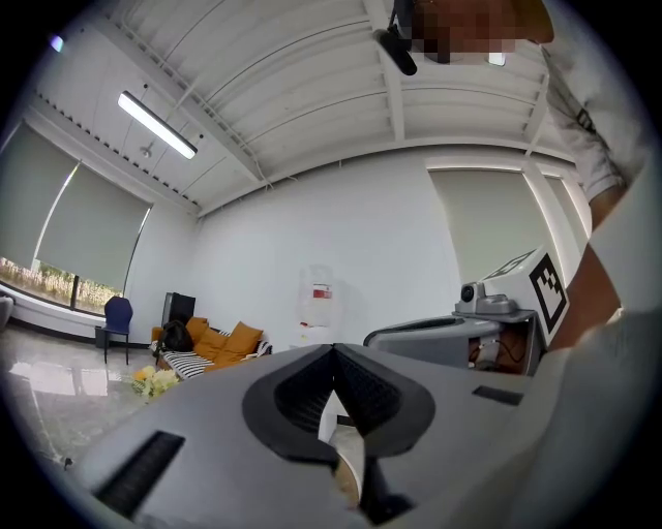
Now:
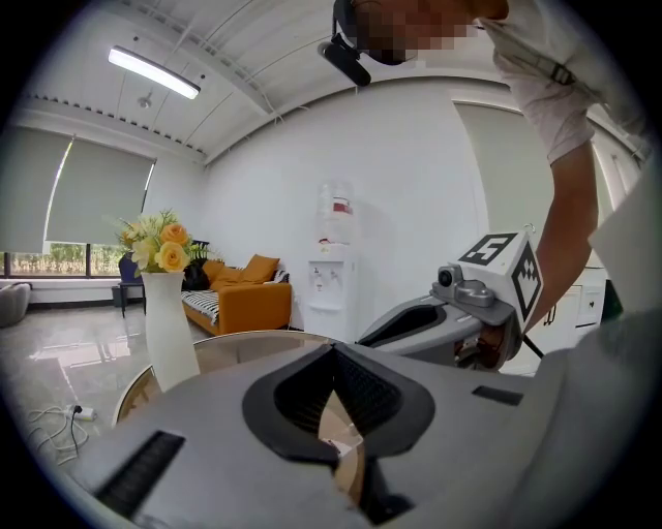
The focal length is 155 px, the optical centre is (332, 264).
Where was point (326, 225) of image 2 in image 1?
[306, 310]
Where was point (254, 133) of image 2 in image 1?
[247, 196]
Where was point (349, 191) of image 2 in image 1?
[328, 275]
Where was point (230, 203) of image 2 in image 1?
[218, 263]
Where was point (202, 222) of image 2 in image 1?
[190, 276]
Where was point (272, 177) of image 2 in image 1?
[259, 245]
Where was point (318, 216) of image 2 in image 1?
[299, 299]
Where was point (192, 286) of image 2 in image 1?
[177, 347]
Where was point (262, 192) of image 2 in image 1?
[249, 259]
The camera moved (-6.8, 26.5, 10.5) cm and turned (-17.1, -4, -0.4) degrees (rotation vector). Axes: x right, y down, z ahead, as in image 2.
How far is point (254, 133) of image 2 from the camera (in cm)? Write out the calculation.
Match in image 1: (247, 196)
Lens distortion: too large to triangulate
Estimated depth ≈ 196.7 cm
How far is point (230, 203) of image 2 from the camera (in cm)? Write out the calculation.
Match in image 1: (218, 263)
Lens distortion: too large to triangulate
Estimated depth ≈ 205.3 cm
